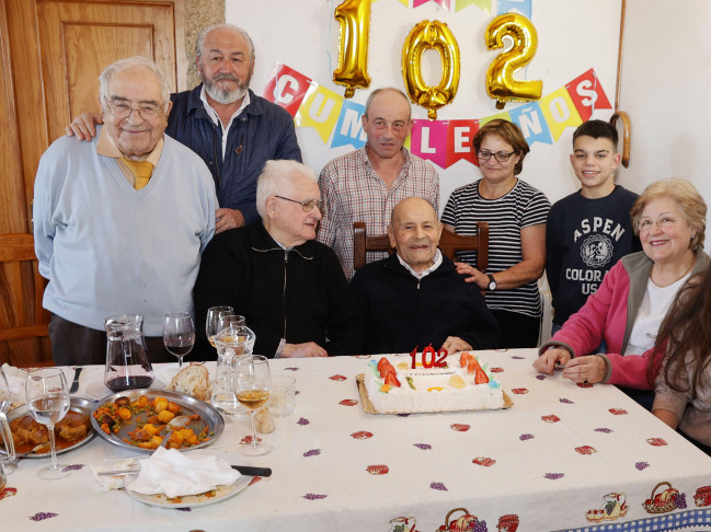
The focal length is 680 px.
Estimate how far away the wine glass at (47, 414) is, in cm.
135.5
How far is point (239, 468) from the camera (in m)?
1.369
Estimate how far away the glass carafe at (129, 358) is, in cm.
174.0
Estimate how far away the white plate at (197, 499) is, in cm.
125.3
